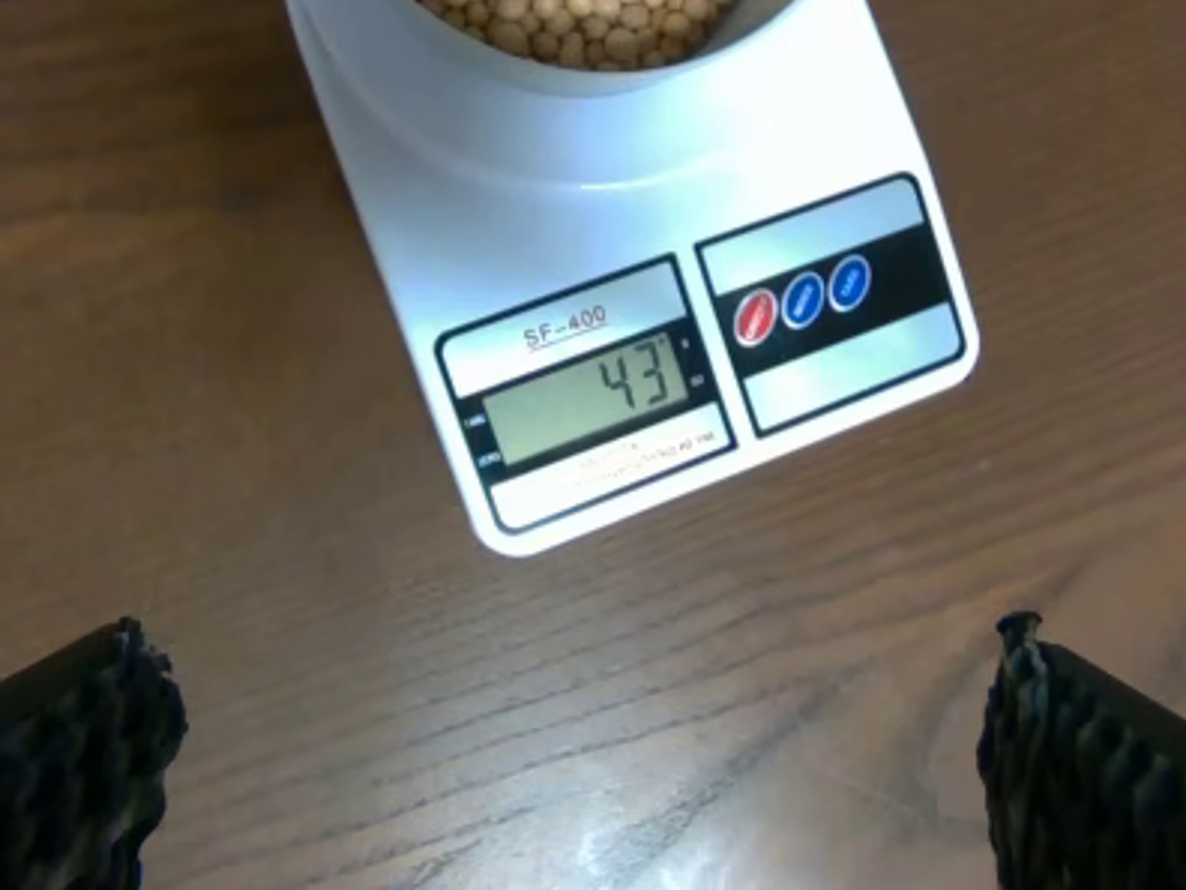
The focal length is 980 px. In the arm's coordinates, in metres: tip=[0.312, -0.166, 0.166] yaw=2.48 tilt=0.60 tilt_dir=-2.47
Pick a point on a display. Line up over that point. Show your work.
Display: at (618, 385)
Going straight down, the gripper lands at: (479, 554)
Offset right in the image: about 0.034 m
Offset up in the image: about 0.046 m
Image right, in the arm's axes = (cos(yaw), sin(yaw)) = (cos(2.48), sin(2.48)) = (-0.789, 0.614)
Image up, in the arm's axes = (-sin(yaw), cos(yaw)) = (-0.614, -0.789)
Move = offset right * image right + offset up * image up = 0.034 * (-0.789, 0.614) + 0.046 * (-0.614, -0.789) = (-0.055, -0.015) m
Target = tip + move = (0.312, -0.166) + (-0.055, -0.015) = (0.257, -0.181) m
Distance to move = sqrt((-0.055)^2 + (-0.015)^2) = 0.057 m
Lined up already (within 0.02 m)? 0.057 >= 0.02, so no
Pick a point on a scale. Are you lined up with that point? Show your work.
Scale: at (663, 247)
Going straight down, the gripper lands at: (479, 554)
Offset right in the image: about 0.045 m
Offset up in the image: about 0.082 m
Image right, in the arm's axes = (cos(yaw), sin(yaw)) = (cos(2.48), sin(2.48)) = (-0.789, 0.614)
Image up, in the arm's axes = (-sin(yaw), cos(yaw)) = (-0.614, -0.789)
Move = offset right * image right + offset up * image up = 0.045 * (-0.789, 0.614) + 0.082 * (-0.614, -0.789) = (-0.086, -0.037) m
Target = tip + move = (0.312, -0.166) + (-0.086, -0.037) = (0.226, -0.203) m
Distance to move = sqrt((-0.086)^2 + (-0.037)^2) = 0.094 m
Lined up (within 0.02 m)? 0.094 >= 0.02, so no
